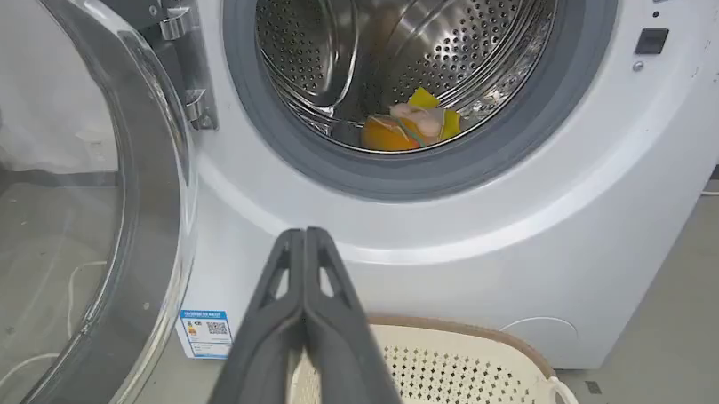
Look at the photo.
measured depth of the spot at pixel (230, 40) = 39.1 centimeters.
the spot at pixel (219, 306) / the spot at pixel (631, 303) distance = 52.7 centimeters.
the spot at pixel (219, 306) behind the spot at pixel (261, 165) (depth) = 10.0 centimeters.
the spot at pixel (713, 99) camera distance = 41.1 centimeters.
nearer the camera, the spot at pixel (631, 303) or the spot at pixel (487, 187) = The spot at pixel (487, 187).
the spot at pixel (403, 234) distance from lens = 52.0 centimeters.
